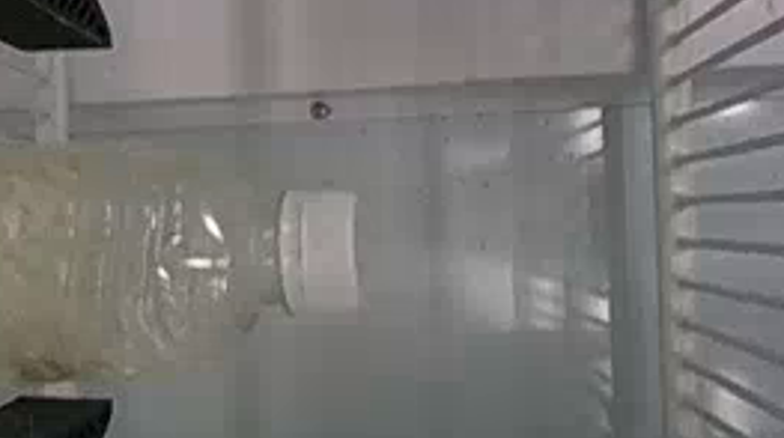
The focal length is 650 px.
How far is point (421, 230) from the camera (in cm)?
31.9
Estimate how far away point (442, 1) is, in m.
0.29
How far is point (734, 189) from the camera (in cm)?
29.5
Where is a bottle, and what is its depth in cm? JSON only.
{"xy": [16, 266], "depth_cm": 15.0}
